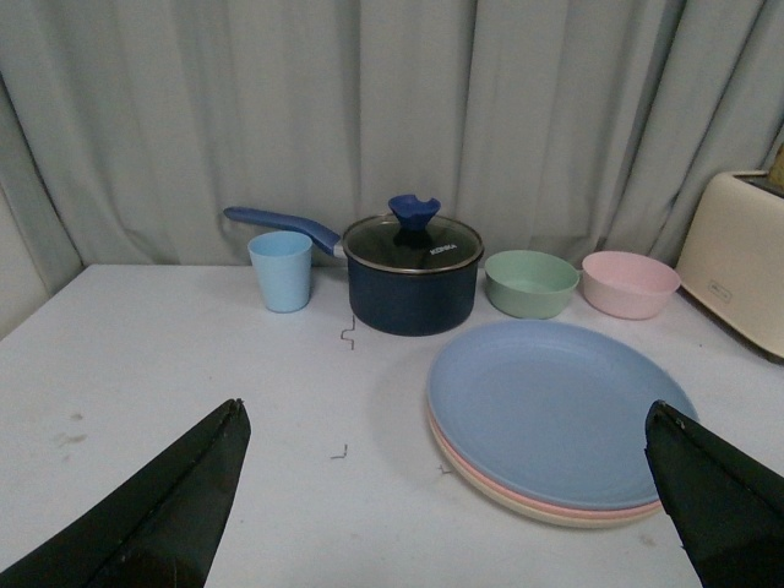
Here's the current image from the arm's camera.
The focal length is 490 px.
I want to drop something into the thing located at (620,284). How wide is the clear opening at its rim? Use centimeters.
approximately 11.2cm
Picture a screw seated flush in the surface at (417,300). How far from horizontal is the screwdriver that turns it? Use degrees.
approximately 5 deg
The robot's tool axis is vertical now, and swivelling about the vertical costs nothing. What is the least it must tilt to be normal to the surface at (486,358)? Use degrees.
approximately 32 deg
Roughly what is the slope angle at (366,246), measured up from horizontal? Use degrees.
approximately 6 deg
